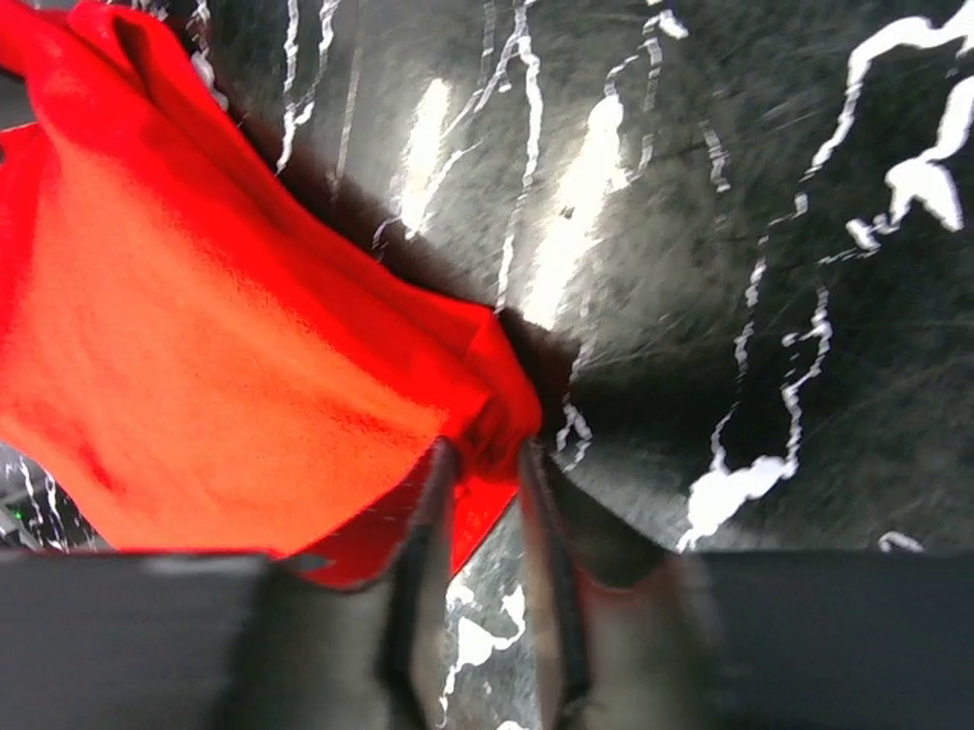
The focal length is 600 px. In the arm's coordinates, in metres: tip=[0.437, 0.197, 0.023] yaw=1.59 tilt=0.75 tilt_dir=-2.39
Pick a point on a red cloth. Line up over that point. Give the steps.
Red cloth: at (221, 376)
Going straight down, the gripper lands at: (486, 449)
Error right in the picture ~ -0.103 m
Error up in the picture ~ 0.001 m
Picture right, in the arm's axes = (cos(yaw), sin(yaw)) = (cos(1.59), sin(1.59)) = (-0.019, 1.000)
Picture up, in the arm's axes = (-sin(yaw), cos(yaw)) = (-1.000, -0.019)
Move = error right * picture right + error up * picture up = -0.103 * (-0.019, 1.000) + 0.001 * (-1.000, -0.019) = (0.001, -0.103) m
Goal = tip + move = (0.437, 0.197) + (0.001, -0.103) = (0.438, 0.094) m
Length of the move = sqrt(0.001**2 + (-0.103)**2) = 0.103 m
Lined up already (within 0.02 m)? 0.103 >= 0.02, so no
